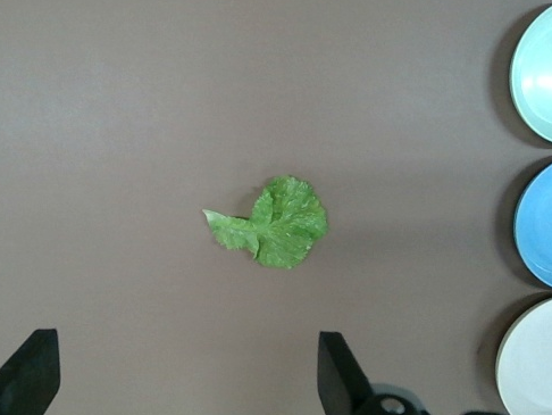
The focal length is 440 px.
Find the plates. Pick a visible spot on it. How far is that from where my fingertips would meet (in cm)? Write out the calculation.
Where the fingertips would meet: pixel (188, 356), depth ~ 16.4 cm
Plates: pixel (551, 223), depth ~ 61.8 cm
Forward = object depth - fingertip depth = 61.8 - 16.4 = 45.4 cm
Right of the fingertips ~ 48.6 cm
Down from the fingertips ~ -1.5 cm
Distance = sqrt(forward**2 + right**2 + down**2) = sqrt(45.4**2 + 48.6**2 + (-1.5)**2) = 66.5 cm
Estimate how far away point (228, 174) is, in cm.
61.8
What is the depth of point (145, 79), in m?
0.60
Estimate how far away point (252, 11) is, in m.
0.59
